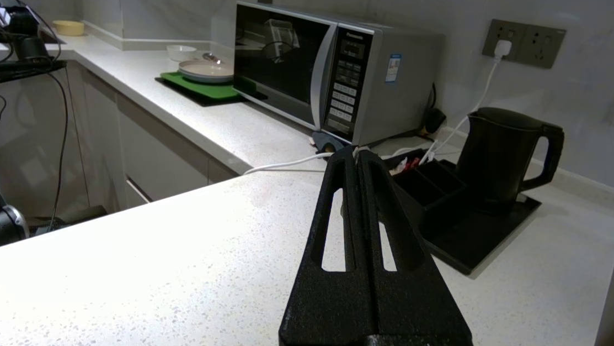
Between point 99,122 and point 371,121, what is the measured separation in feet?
3.86

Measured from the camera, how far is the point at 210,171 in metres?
0.94

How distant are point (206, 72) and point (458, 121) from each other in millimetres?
819

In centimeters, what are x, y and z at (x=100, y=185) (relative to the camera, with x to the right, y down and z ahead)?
(-95.9, 6.2, 172.4)

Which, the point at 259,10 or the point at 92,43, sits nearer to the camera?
the point at 259,10

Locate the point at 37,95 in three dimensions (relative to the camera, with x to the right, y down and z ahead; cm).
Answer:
(-103.5, -29.8, 144.4)

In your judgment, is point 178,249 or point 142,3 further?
point 142,3

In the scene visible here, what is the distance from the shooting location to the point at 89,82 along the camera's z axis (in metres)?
1.46

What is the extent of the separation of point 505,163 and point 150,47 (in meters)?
1.47

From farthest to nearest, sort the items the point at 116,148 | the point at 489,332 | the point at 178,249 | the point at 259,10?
the point at 116,148 → the point at 259,10 → the point at 178,249 → the point at 489,332

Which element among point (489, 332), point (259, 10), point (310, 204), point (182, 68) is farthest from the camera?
point (182, 68)

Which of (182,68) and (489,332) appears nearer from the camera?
(489,332)

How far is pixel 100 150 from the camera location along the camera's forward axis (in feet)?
5.17

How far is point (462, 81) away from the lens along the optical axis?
976 mm

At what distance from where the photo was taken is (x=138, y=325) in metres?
0.39

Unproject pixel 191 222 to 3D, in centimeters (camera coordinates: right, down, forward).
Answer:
(-17.8, 7.7, 56.6)

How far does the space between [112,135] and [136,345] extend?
4.056 feet

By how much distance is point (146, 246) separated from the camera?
50.3 centimetres

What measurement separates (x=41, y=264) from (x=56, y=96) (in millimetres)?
1301

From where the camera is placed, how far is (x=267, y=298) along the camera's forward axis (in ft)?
1.48

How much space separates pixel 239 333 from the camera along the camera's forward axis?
0.40m

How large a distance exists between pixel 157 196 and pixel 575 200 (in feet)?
3.98

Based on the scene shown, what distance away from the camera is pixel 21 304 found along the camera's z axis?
39.8 centimetres
